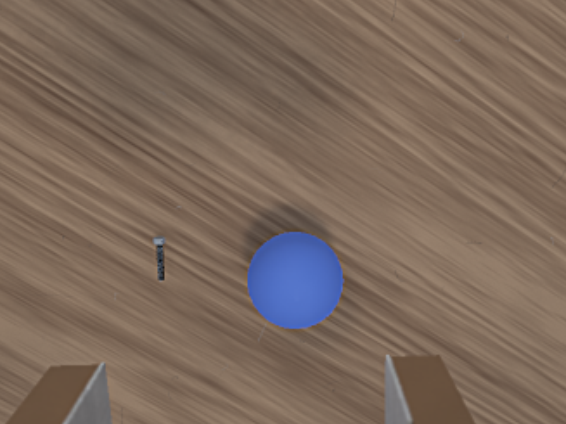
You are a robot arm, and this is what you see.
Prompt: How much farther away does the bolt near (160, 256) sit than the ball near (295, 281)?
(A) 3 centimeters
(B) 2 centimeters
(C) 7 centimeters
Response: (A)

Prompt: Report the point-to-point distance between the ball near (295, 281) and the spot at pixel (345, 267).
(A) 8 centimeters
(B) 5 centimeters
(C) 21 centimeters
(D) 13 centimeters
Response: (B)

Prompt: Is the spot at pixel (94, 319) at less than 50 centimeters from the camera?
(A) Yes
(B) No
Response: (A)

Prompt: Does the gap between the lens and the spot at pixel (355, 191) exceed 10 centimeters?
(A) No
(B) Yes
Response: (B)

